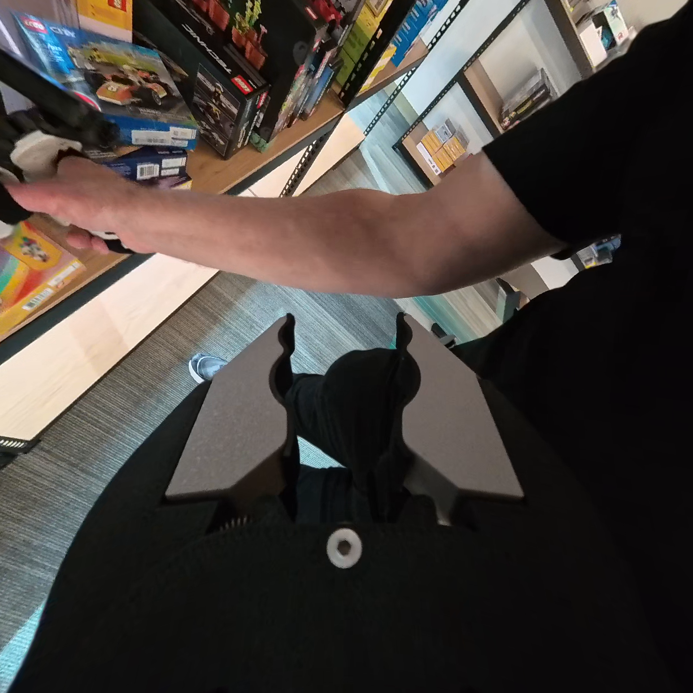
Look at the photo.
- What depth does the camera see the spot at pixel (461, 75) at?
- 200.7cm
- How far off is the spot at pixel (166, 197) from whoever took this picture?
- 27.0cm
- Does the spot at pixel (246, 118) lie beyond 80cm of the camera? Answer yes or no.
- no
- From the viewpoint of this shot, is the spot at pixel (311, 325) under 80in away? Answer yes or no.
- yes
